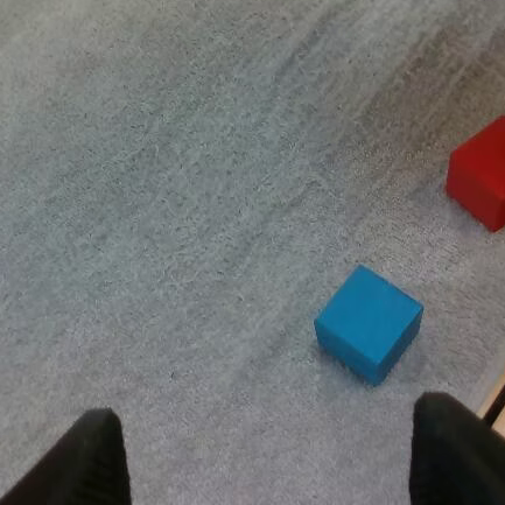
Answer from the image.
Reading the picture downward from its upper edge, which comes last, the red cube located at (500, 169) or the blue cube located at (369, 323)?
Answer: the blue cube
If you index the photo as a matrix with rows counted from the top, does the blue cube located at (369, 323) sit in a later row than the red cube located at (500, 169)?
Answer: yes
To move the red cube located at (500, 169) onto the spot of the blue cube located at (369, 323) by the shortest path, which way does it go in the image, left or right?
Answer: left
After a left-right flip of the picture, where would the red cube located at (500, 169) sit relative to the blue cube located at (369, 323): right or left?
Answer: left
